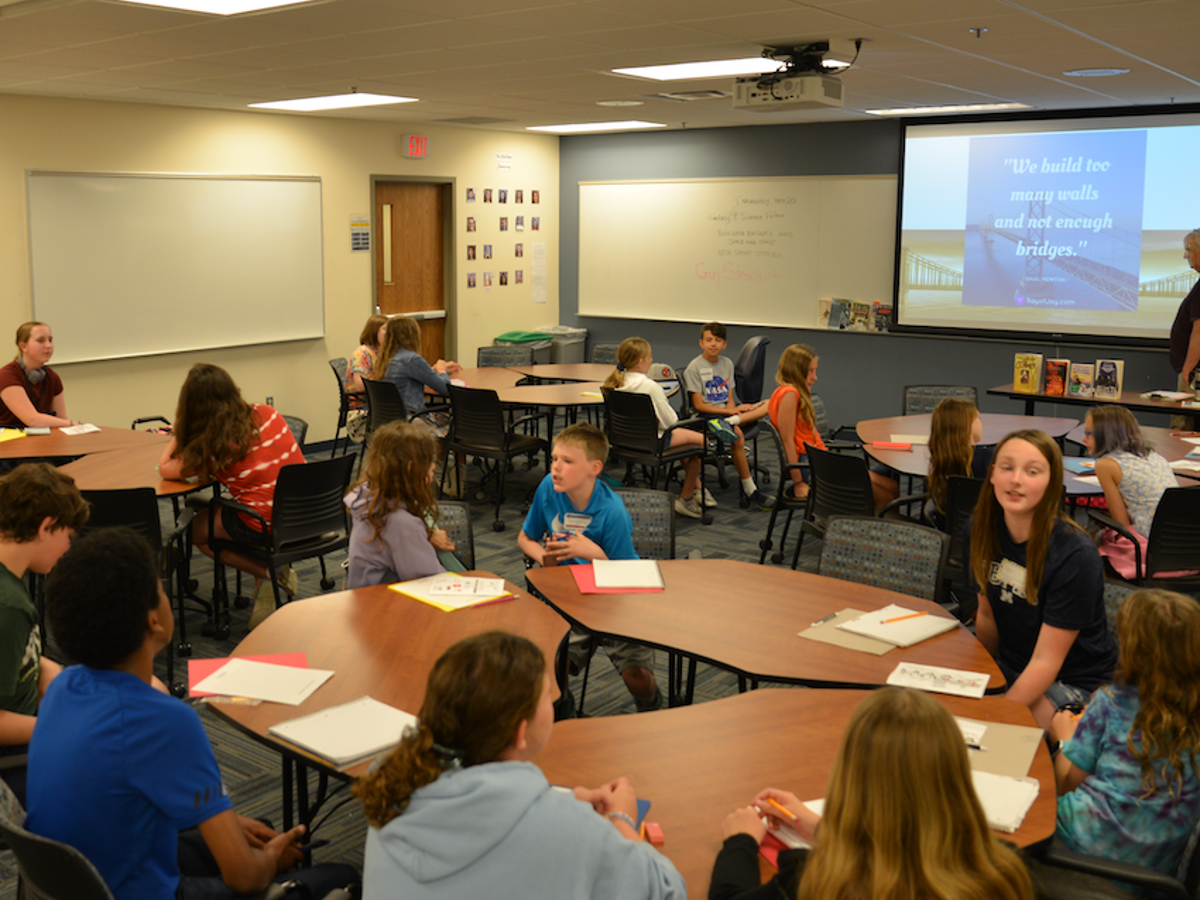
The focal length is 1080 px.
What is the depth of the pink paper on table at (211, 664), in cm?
281.6
